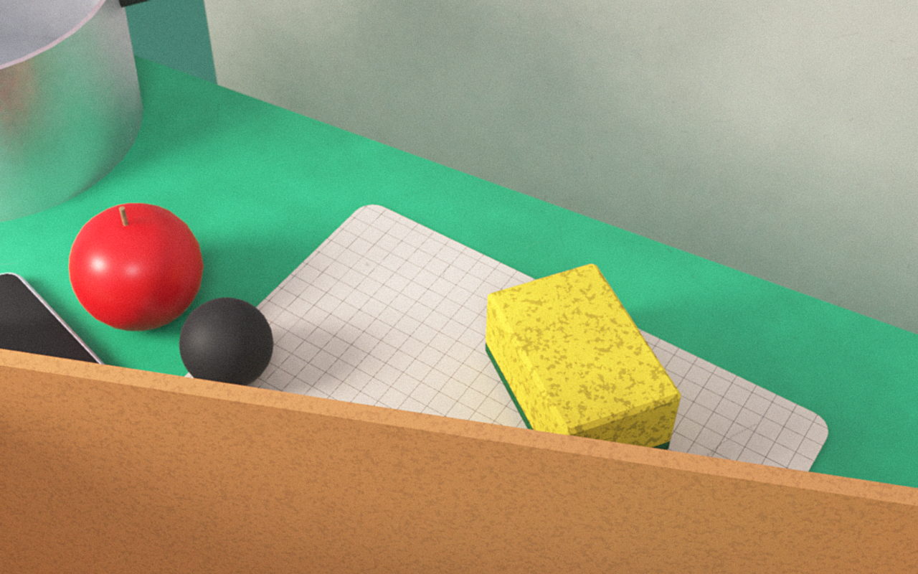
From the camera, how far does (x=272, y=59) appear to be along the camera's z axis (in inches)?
44.58

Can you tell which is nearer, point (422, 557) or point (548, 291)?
point (422, 557)

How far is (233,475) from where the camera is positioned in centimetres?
39.7

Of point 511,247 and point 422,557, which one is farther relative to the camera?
point 511,247

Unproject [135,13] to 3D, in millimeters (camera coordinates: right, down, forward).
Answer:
(-617, -520, 2368)

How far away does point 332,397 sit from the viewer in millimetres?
580

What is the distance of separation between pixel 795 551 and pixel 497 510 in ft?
0.30

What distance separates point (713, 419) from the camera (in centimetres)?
57.4

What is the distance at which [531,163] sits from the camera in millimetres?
1067

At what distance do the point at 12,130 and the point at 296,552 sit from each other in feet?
1.00

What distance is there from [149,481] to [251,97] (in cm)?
36.6

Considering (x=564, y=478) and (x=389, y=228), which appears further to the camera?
(x=389, y=228)

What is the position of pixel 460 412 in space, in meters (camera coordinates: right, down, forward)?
(0.001, 0.058, 0.575)

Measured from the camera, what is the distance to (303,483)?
393 mm

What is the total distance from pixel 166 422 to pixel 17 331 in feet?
0.80

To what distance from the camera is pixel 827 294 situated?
100.8 cm

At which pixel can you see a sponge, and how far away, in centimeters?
[579, 361], 54.4 centimeters

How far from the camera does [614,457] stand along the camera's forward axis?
0.35 m
